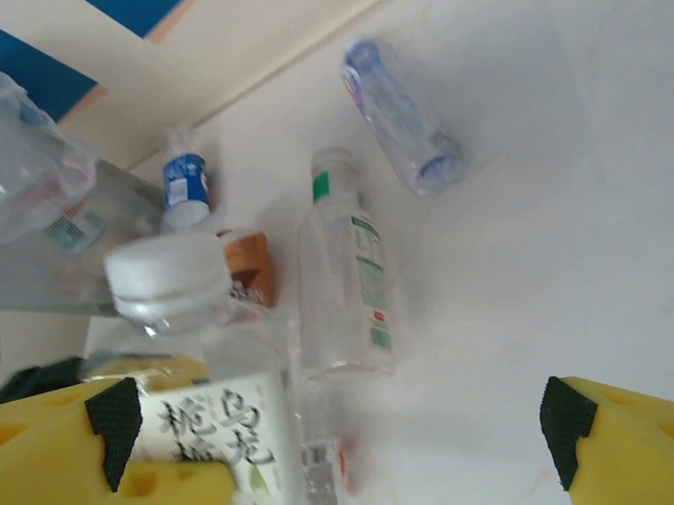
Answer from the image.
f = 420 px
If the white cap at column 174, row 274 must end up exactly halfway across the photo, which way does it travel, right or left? right
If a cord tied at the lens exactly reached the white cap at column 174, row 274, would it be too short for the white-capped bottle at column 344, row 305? yes
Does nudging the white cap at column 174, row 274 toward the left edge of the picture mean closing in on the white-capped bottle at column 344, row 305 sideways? no
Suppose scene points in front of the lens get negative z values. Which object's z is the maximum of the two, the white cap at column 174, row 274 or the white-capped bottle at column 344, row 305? the white cap
